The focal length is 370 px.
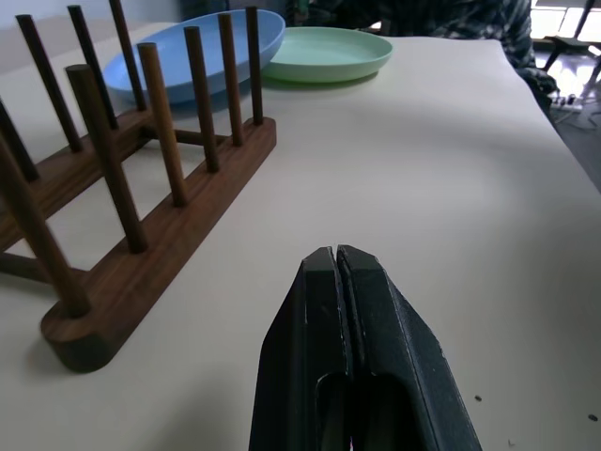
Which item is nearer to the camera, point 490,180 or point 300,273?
point 300,273

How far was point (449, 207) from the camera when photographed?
0.793ft

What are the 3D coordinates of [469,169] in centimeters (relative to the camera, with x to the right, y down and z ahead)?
(12.8, -4.4, 28.1)

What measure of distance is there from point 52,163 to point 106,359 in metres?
0.165

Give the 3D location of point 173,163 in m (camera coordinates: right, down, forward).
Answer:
(-0.065, -0.032, 0.188)

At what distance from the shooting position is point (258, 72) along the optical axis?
0.260 metres

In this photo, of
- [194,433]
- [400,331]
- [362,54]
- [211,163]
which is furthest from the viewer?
[362,54]

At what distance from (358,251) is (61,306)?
0.420ft

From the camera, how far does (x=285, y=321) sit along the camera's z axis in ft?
0.234

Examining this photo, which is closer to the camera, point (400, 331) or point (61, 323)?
point (400, 331)

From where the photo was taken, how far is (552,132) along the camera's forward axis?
328 millimetres

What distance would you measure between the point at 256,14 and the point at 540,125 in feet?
0.902

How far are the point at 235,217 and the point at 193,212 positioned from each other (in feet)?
0.109

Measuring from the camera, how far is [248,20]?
24.0 cm

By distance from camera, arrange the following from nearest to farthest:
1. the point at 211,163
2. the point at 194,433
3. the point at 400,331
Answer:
the point at 400,331, the point at 194,433, the point at 211,163

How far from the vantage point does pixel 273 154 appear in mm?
294

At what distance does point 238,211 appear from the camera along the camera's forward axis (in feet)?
0.775

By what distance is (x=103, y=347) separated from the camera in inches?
5.78

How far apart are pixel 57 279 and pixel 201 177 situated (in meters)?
0.108

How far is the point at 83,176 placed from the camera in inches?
9.93

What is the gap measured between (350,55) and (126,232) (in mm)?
416

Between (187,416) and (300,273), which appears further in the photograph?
(187,416)

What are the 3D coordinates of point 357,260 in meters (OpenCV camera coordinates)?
(0.013, 0.008, 0.083)
